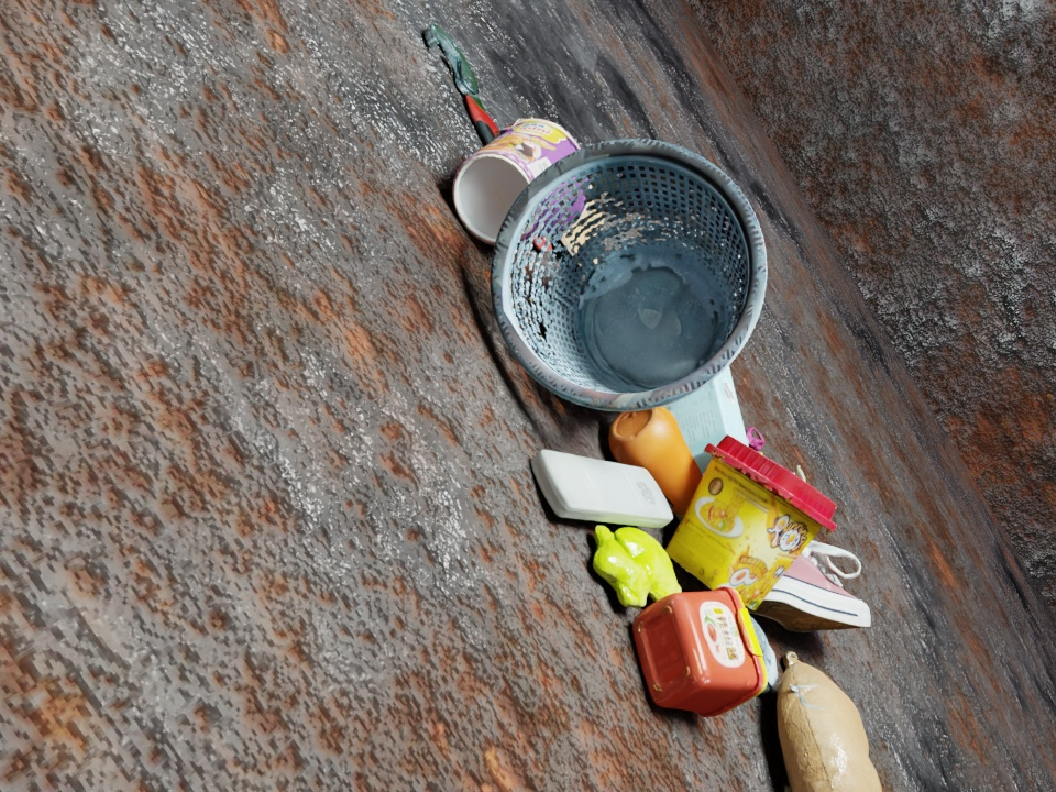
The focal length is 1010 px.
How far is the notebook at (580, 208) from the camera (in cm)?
111.7
